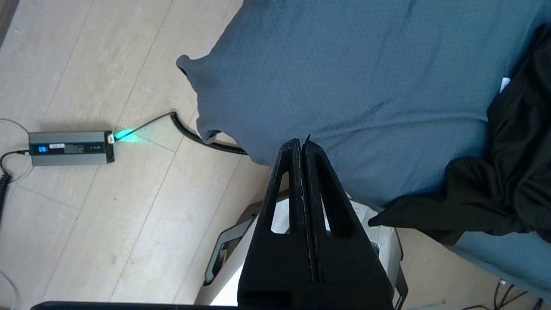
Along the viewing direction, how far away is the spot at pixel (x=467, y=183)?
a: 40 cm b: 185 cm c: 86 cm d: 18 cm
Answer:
a
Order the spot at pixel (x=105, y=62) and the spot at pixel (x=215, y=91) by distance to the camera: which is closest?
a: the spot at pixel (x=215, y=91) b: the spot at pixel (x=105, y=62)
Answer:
a
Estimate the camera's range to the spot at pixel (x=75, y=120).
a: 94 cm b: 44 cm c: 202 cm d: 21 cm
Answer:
a
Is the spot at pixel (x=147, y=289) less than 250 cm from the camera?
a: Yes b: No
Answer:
a
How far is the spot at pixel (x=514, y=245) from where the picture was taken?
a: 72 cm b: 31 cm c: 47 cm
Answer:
c
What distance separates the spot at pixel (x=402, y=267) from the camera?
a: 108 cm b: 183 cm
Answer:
a
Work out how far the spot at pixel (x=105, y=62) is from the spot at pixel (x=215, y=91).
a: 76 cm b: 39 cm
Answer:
a
